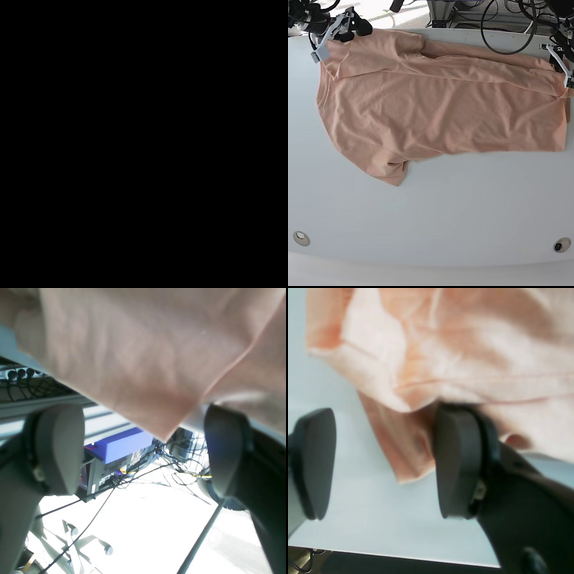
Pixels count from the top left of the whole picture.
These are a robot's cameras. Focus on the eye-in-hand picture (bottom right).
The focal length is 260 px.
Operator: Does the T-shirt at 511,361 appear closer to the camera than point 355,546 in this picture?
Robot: Yes.
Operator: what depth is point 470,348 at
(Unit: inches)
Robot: Approx. 3.9 inches.
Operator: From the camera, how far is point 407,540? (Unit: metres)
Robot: Approx. 0.142 metres.
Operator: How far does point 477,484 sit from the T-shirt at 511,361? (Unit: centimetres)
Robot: Approx. 4.5 centimetres.
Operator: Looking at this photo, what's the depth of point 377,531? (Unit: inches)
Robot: Approx. 5.7 inches.
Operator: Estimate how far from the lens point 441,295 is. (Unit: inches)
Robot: Approx. 3.9 inches.
